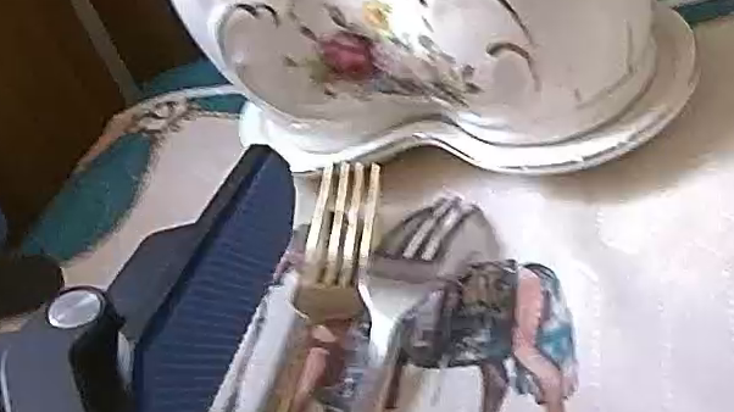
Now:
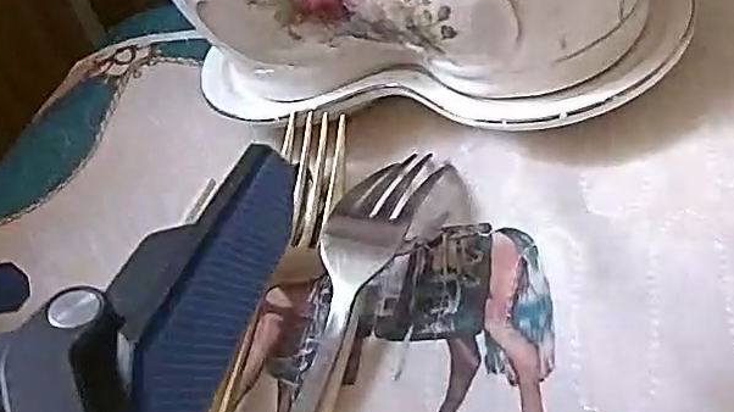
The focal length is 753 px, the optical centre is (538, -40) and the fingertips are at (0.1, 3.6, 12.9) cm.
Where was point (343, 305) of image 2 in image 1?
[383, 337]
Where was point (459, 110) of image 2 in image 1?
[483, 157]
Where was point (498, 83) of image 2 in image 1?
[518, 132]
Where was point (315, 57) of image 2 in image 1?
[348, 112]
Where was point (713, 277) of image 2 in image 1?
[720, 301]
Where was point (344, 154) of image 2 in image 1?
[378, 199]
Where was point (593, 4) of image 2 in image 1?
[603, 57]
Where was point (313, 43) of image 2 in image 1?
[346, 99]
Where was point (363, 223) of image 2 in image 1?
[400, 263]
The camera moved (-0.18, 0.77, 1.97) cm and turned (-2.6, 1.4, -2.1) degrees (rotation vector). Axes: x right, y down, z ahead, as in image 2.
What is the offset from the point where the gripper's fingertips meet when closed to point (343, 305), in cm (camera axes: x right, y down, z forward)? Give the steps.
Same point in image 1: (383, 337)
Lens distortion: too large to triangulate
Depth ≈ 18.6 cm
Right of the camera ≈ -5.3 cm
Down from the camera ≈ 9.5 cm
From the fingertips = (right, down, depth) − fingertips = (-5.3, 9.5, 18.6) − (0.1, 3.6, 12.9) = (-5.4, 5.9, 5.7) cm
If I closed now, would that point be between the fingertips? no
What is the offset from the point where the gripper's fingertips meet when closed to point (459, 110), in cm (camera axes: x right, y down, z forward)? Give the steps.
Same point in image 1: (483, 157)
Lens distortion: small
Without the rotation = (483, 157) rotated by (2.6, -1.4, 2.1) degrees = (459, 119)
Disparity in y = 119 − 110 = 9 px, too small to triangulate
Depth ≈ 22.3 cm
Right of the camera = (x − centre x) × depth ÷ focal length = (459 − 538) × 22.3 ÷ 753 = -2.3 cm
Down from the camera = (y − centre y) × depth ÷ focal length = (110 − (-40)) × 22.3 ÷ 753 = 4.4 cm
From the fingertips = (right, down, depth) − fingertips = (-2.3, 4.4, 22.3) − (0.1, 3.6, 12.9) = (-2.4, 0.8, 9.4) cm
If I closed now, would that point be between the fingertips? no
